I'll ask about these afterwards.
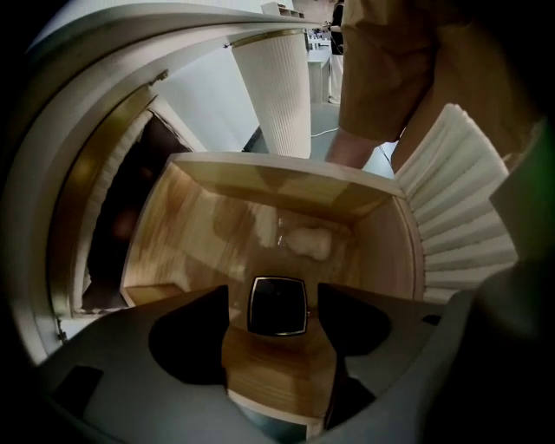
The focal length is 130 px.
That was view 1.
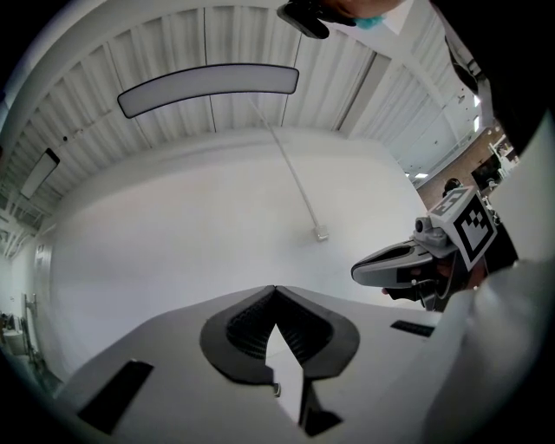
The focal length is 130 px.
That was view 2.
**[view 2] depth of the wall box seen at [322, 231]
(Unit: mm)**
783 millimetres.

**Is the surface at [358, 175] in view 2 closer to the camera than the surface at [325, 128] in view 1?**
No.

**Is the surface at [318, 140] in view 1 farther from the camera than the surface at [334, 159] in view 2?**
No.

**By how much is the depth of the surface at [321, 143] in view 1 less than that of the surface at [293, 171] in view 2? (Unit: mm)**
215 millimetres.

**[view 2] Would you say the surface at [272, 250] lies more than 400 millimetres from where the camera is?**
Yes.

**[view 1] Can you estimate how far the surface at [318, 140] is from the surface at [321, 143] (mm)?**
32 millimetres.

